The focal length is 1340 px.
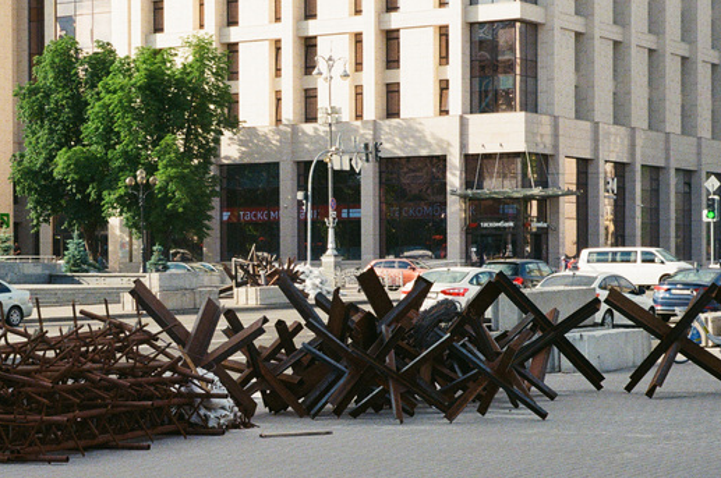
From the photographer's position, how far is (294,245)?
72.9 meters

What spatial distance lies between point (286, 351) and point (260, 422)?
1550mm

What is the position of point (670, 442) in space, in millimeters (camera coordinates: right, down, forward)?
(2844, 1871, 12475)

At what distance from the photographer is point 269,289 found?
146 feet

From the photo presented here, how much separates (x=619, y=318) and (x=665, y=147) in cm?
5001

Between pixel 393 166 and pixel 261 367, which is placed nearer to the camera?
pixel 261 367

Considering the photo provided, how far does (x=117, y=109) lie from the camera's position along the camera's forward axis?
219 ft

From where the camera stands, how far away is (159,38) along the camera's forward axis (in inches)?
2995

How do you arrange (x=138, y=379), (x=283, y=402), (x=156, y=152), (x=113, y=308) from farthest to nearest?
(x=156, y=152)
(x=113, y=308)
(x=283, y=402)
(x=138, y=379)

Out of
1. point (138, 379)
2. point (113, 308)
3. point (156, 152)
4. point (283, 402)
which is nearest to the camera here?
point (138, 379)

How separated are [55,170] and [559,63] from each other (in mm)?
26702

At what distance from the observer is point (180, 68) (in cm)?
6846

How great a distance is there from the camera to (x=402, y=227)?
2776 inches

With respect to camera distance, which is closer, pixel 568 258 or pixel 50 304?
pixel 50 304

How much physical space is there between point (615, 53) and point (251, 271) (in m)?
33.8

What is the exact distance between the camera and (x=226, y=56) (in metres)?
71.3

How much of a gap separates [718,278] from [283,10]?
126 ft

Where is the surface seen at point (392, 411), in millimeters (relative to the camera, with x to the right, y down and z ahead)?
(350, 1897, 14755)

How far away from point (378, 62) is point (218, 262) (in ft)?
47.4

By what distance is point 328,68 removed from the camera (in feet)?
217

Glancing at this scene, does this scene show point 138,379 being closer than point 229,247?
Yes

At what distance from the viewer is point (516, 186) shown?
67.9 metres

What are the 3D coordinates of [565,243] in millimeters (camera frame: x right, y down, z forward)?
(10613, 211, 69863)
